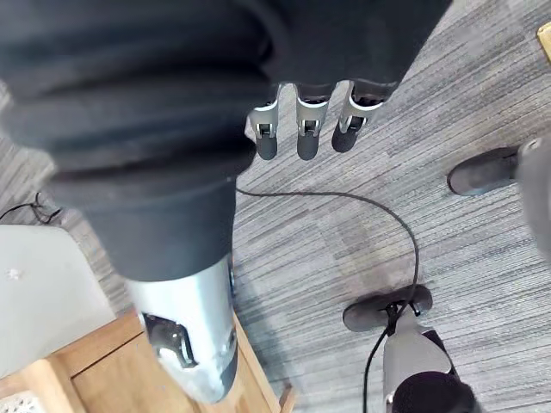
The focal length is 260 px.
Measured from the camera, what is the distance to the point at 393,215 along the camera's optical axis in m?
0.548

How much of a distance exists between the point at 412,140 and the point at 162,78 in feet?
1.874

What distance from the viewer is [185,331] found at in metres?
0.100

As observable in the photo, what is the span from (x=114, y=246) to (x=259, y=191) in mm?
597

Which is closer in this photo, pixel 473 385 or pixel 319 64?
pixel 319 64

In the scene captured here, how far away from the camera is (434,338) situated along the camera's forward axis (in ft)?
1.210

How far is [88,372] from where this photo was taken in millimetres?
330

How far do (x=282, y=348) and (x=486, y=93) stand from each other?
0.725 metres

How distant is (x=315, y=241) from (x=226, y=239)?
0.555 meters

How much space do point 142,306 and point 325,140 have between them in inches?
21.91

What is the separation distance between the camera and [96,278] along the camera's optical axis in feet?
3.034

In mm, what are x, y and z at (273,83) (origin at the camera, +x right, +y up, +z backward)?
(1, 32, -63)

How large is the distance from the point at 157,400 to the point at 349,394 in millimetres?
490

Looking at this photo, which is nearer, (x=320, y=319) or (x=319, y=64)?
(x=319, y=64)

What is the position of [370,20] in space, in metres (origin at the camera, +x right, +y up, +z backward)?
(0.021, 0.041, -0.054)

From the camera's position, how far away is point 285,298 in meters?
0.683

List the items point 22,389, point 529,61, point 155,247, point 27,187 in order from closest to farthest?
1. point 155,247
2. point 22,389
3. point 529,61
4. point 27,187

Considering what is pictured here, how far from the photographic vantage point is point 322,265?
2.066 feet

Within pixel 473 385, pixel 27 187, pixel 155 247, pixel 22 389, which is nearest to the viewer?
pixel 155 247

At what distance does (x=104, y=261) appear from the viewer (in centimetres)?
97.7

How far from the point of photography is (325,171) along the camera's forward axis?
594 mm

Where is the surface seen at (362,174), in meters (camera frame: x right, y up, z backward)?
(0.202, 0.091, -0.563)

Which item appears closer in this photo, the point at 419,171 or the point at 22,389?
the point at 22,389
